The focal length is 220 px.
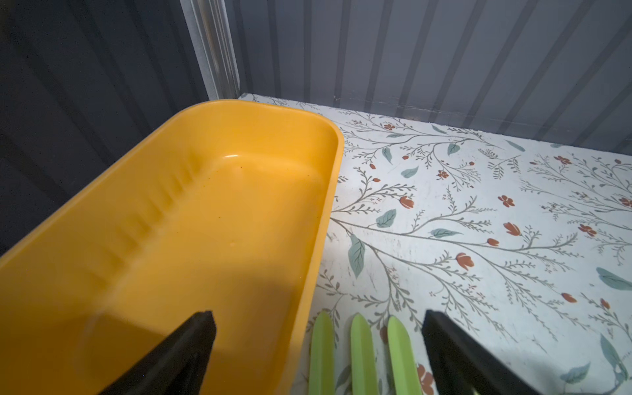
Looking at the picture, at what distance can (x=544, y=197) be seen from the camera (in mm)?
259

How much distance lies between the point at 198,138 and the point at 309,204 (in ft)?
0.445

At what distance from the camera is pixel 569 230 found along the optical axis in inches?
8.98

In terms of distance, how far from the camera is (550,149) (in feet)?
1.056

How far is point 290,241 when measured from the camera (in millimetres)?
206

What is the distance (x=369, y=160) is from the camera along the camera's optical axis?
0.290m

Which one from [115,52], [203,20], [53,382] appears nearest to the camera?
[53,382]

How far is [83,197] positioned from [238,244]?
10.8cm

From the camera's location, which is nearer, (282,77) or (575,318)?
(575,318)

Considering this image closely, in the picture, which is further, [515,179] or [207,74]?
[207,74]

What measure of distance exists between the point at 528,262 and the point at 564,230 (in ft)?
0.230

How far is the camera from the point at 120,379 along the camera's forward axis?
6.2cm

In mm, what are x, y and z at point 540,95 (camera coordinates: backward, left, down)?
(-331, -337, -142)

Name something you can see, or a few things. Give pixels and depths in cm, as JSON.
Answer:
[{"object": "storage box", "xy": [325, 212], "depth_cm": 14.5}]

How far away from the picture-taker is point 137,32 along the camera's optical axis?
0.264 meters

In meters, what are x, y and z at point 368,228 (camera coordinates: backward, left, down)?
(-0.220, -0.053, 0.029)

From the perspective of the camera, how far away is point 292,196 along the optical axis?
242 mm

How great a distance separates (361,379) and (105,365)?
16.6cm
